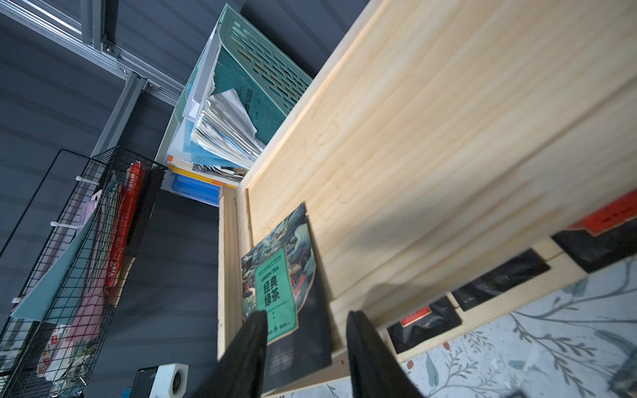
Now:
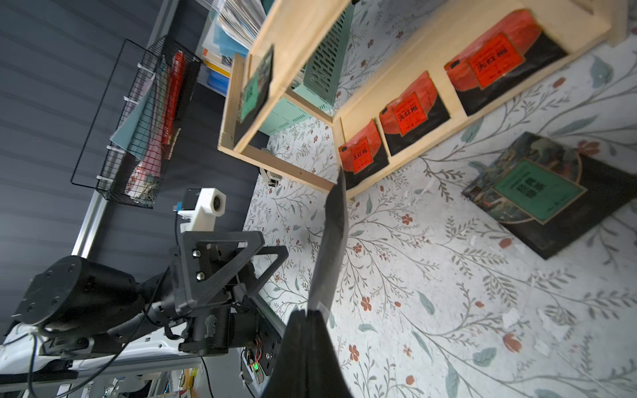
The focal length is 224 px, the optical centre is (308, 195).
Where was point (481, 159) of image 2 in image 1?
[616, 329]
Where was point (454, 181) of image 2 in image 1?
[580, 360]
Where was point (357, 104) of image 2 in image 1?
hidden
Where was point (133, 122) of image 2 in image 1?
[59, 274]
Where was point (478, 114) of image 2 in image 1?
[598, 269]
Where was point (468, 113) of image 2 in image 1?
[585, 268]
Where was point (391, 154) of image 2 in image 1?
[463, 309]
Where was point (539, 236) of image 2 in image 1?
out of view
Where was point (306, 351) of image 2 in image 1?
on the gripper
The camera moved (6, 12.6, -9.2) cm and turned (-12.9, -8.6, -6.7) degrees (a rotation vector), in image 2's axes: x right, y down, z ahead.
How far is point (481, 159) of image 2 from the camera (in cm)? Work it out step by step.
Same point in image 1: (616, 329)
Lens distortion: small, but non-square pixels can throw off triangulation
Estimated depth ≈ 24.7 cm
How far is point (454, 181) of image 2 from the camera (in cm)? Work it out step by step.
Same point in image 1: (580, 360)
Lens distortion: small, but non-square pixels can throw off triangulation
Estimated depth ≈ 26.4 cm
